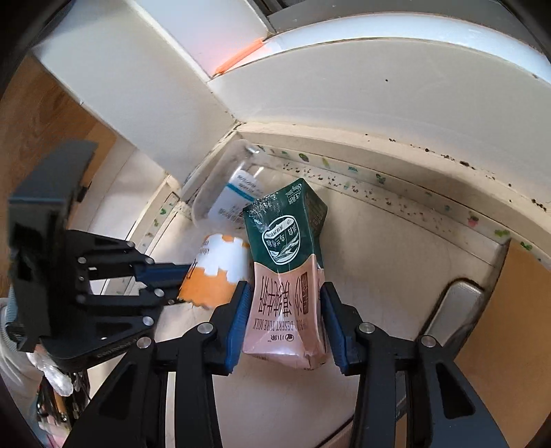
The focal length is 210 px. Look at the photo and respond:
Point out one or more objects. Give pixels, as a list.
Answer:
- milk carton [287,276]

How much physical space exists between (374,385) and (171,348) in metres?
0.074

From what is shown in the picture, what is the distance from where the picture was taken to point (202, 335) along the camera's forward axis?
0.072 metres

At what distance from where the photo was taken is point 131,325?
11.2cm

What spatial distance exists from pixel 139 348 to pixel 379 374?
8.7 centimetres

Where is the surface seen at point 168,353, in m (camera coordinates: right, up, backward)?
(-0.044, -0.045, -0.064)

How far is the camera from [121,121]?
0.162m

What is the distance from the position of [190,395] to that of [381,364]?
0.060m

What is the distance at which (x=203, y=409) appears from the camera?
4.1 cm

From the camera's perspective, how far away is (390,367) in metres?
0.053

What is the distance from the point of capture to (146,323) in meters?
0.118

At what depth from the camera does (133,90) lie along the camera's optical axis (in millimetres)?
149

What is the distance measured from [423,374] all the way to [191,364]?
79mm

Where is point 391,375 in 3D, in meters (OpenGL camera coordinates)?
(0.034, -0.044, -0.050)

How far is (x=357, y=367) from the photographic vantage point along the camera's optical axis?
0.209ft
